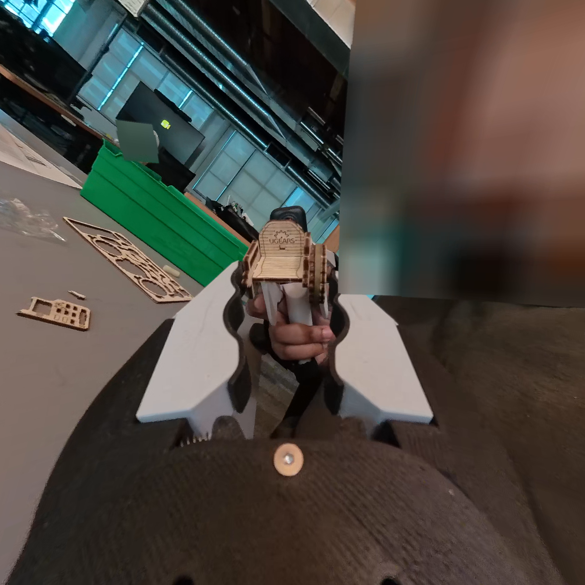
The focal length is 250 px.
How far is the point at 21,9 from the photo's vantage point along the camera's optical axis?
412.4cm

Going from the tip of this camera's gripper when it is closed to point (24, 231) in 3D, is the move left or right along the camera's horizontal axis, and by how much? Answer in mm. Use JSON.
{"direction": "left", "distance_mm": 253}

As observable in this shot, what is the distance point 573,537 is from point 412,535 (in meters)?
0.15

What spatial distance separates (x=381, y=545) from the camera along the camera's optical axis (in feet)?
0.13

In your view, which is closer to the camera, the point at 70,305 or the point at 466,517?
the point at 466,517

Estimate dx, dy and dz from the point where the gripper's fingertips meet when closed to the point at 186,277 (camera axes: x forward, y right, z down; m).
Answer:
(0.291, -0.191, -0.013)

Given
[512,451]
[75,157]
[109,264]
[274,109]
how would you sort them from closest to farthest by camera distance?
[512,451] < [109,264] < [75,157] < [274,109]

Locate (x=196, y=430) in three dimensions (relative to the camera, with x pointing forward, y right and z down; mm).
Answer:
(63, -25, 35)

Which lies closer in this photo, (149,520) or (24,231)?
(149,520)

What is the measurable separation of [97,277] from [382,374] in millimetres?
292

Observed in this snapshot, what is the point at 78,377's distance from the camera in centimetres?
15.1

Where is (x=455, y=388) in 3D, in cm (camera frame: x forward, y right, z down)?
(6.9, 4.6, 2.7)

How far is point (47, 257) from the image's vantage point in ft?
0.74

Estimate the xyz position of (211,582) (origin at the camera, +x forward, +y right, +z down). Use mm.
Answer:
(37, -12, 43)

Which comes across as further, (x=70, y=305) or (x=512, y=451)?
(x=70, y=305)

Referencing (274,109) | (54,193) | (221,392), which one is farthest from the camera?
(274,109)

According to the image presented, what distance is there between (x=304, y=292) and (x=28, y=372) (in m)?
0.21

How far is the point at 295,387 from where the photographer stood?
7.503ft

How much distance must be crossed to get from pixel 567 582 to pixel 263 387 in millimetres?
1795

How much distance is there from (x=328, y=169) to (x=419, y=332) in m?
5.39

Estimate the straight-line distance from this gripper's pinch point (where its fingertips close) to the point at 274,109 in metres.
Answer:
5.23

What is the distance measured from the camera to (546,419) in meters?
0.14

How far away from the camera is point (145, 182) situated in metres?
0.41

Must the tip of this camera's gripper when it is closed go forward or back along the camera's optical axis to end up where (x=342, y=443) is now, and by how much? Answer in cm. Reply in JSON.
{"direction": "back", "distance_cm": 10.0}

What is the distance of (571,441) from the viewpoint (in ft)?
0.43

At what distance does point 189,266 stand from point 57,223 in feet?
0.65

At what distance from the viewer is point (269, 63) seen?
3920 mm
